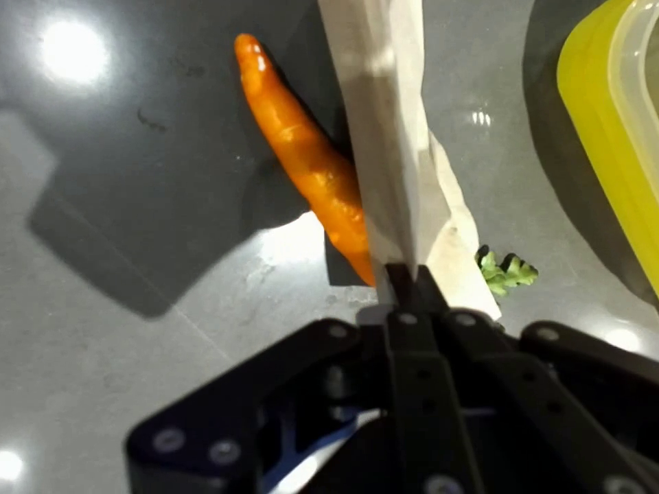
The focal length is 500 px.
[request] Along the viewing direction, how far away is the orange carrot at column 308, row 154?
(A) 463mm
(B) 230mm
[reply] B
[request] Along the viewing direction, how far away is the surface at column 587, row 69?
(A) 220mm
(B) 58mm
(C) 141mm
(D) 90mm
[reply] A
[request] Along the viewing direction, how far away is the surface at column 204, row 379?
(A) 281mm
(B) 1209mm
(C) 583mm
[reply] A
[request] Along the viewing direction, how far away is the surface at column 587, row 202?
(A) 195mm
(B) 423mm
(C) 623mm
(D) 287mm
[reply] D
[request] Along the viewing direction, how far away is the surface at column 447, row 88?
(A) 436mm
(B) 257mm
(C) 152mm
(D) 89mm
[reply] B
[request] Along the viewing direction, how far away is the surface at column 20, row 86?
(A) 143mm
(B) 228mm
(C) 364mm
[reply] B
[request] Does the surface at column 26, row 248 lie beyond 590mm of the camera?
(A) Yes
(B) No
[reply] B
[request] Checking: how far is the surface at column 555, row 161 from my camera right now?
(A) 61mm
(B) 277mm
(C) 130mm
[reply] B
